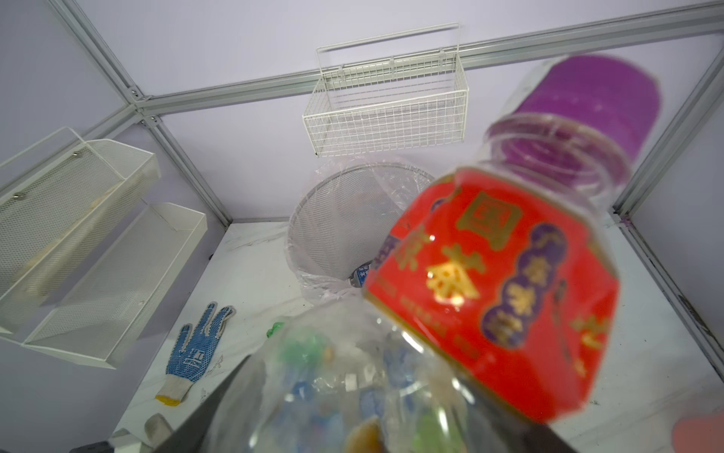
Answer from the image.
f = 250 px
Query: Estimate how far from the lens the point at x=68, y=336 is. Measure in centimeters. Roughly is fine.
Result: Somewhere near 47 centimeters.
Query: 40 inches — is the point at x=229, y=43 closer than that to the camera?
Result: Yes.
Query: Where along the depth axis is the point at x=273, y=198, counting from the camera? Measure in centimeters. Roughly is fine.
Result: Depth: 83 centimeters.
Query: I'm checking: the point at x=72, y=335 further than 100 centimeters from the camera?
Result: No.
